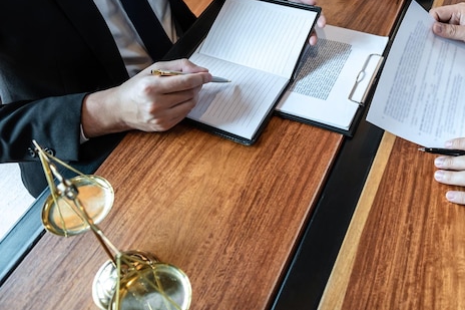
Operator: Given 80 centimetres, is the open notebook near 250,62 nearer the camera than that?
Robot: No
